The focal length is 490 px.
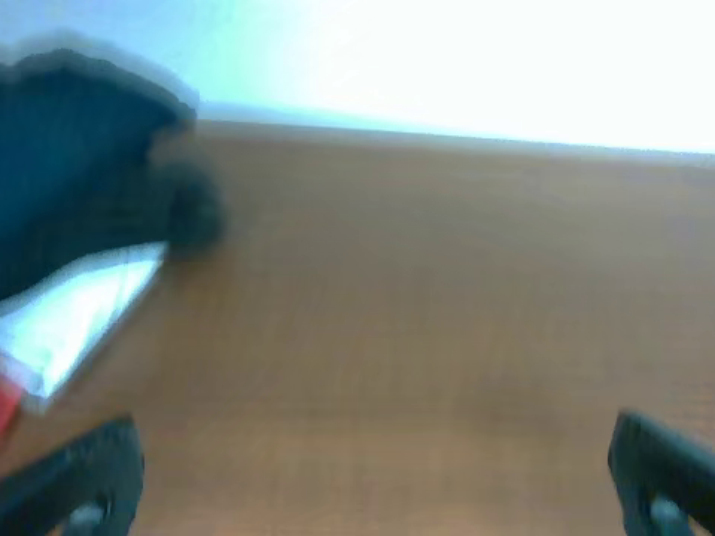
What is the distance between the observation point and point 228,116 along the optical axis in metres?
0.619

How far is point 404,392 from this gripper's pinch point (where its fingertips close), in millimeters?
238

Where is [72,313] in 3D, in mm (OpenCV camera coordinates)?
(-183, 29, 318)

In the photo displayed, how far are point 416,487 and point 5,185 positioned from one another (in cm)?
28.7

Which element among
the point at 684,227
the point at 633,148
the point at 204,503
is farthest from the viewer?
the point at 633,148

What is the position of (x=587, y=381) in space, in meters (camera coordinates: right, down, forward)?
(0.165, 0.082, 0.337)

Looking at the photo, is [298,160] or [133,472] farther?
[298,160]

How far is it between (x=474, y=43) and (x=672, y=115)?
0.908ft

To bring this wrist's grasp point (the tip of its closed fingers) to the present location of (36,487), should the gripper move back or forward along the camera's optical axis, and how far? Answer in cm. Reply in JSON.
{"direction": "back", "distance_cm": 2.7}

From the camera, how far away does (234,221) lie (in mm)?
463

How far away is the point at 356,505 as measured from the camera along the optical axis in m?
0.269

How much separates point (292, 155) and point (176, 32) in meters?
0.191

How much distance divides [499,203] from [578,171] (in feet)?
0.445

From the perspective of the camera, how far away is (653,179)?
1.846 feet

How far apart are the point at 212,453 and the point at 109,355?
11.1 cm

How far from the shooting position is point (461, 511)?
26.7 centimetres

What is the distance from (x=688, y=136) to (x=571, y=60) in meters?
0.203

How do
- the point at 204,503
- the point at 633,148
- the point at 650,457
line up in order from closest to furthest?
the point at 650,457, the point at 204,503, the point at 633,148

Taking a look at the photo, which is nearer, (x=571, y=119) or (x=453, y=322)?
(x=453, y=322)

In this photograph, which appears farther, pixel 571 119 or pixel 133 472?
pixel 571 119

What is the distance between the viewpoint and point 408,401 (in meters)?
0.321

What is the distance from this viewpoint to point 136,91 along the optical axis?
13.66 inches

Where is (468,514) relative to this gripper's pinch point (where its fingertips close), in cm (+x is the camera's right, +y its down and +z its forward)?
(5.9, 10.4, 17.2)

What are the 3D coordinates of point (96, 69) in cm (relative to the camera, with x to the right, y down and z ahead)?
(-18.9, -14.4, 35.7)

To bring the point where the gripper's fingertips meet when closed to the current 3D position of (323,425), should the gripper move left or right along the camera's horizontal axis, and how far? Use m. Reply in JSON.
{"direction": "left", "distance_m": 0.025}

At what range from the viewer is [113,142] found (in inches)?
12.36

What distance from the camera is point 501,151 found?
0.594 metres
